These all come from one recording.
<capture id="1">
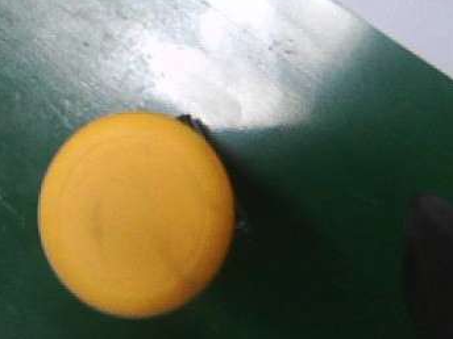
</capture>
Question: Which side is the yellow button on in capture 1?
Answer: left

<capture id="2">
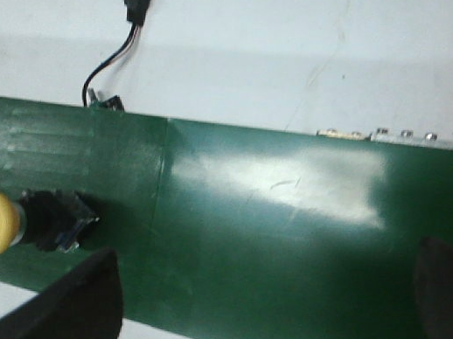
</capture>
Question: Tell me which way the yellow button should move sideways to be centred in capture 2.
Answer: right

